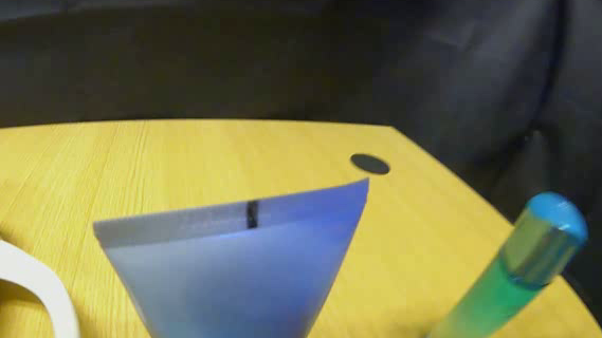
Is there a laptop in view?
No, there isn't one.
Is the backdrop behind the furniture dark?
Yes, the backdrop is dark, almost black.
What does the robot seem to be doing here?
It seems to be viewing or reaching toward items on a table, perhaps to pick one up.
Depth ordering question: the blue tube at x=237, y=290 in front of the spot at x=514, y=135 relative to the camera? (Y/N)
Y
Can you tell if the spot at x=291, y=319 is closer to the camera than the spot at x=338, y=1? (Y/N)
Y
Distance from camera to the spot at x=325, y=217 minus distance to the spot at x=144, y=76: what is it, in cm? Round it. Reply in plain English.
Around -31cm, I think.
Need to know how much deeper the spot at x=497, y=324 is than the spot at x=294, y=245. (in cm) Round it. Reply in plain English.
Approximately 7cm.
